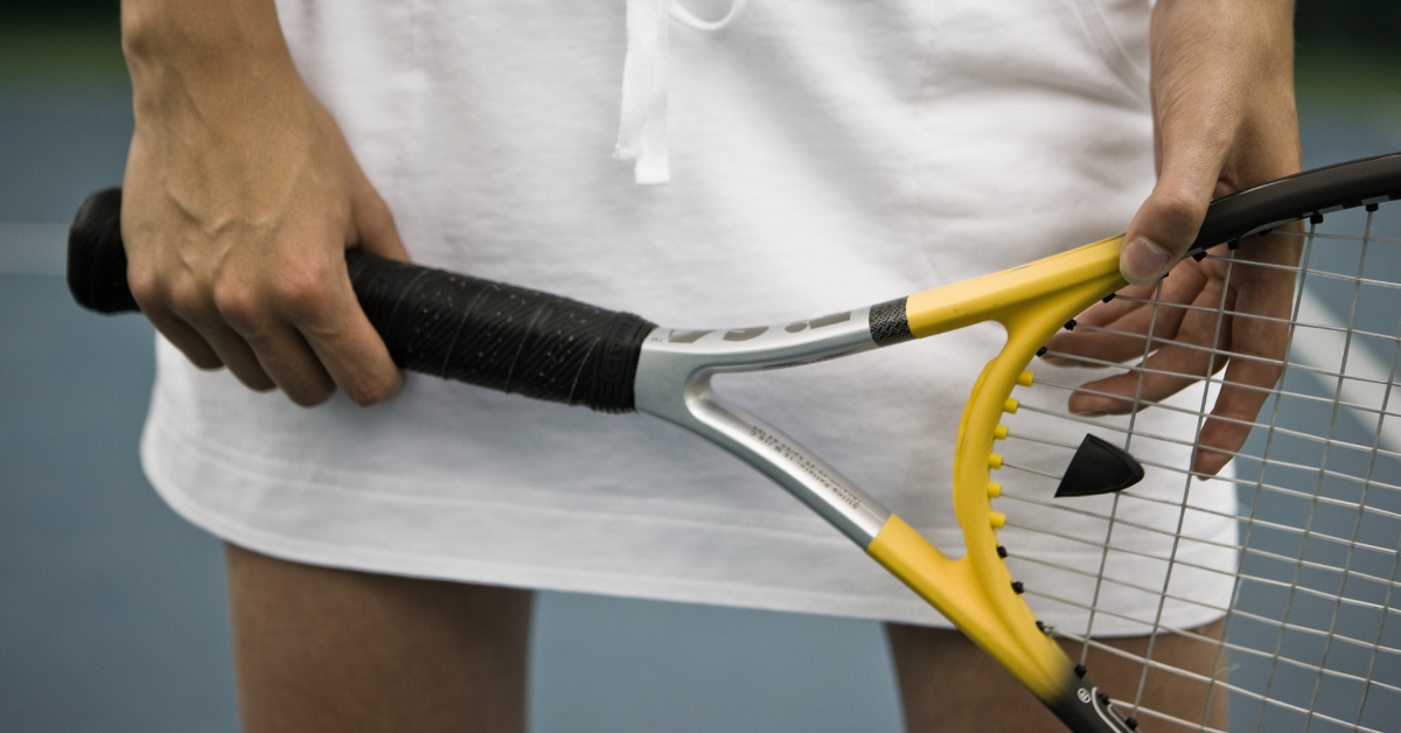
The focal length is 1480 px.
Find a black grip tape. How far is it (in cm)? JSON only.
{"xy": [426, 319], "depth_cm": 51.7}
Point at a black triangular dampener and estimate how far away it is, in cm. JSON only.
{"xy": [1099, 469], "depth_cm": 47.3}
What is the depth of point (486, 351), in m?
0.52
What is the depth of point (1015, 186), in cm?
49.7
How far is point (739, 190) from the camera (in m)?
0.51
